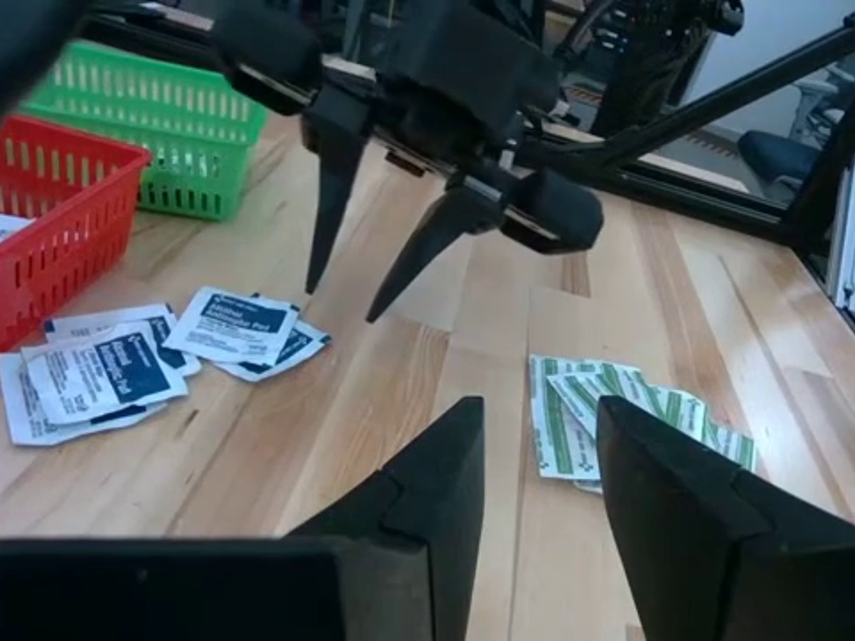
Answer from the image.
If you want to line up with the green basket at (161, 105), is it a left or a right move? left
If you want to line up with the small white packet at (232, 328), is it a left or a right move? left
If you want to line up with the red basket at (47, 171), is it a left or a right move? left
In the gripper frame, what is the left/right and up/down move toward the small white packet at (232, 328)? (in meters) left: 0.135 meters, down: 0.040 meters
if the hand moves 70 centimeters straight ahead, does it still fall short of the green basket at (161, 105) no
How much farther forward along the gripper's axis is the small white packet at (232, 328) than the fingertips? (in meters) about 0.162 meters
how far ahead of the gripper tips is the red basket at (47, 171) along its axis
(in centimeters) about 19.6 centimeters
